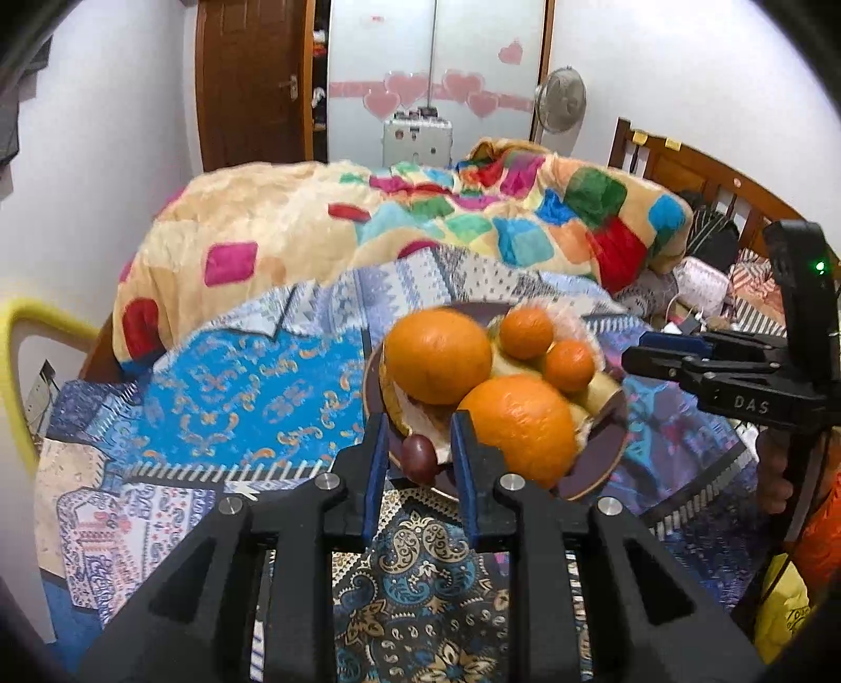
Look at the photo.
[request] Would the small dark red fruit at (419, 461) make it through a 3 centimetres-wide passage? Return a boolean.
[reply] True
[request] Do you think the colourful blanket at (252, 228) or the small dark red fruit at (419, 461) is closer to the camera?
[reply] small dark red fruit
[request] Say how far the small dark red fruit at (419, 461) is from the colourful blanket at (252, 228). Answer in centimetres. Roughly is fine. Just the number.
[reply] 50
